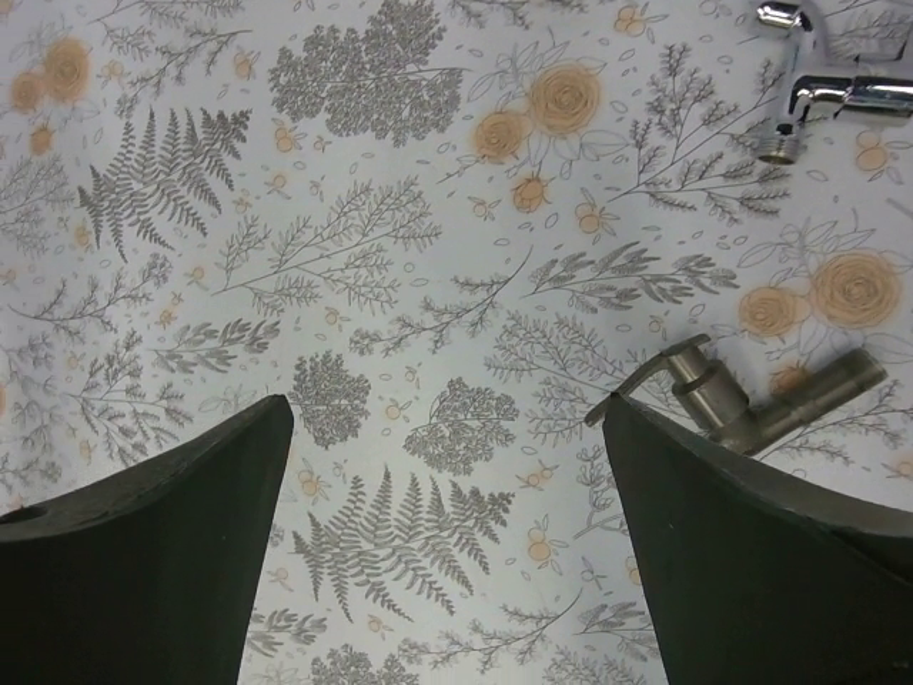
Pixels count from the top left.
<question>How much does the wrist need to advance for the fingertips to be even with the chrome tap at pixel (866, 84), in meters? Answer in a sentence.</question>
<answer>In the pointing direction, the distance still to close between the jaws and the chrome tap at pixel (866, 84) is 0.168 meters.</answer>
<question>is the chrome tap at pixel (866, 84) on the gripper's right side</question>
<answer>Yep.</answer>
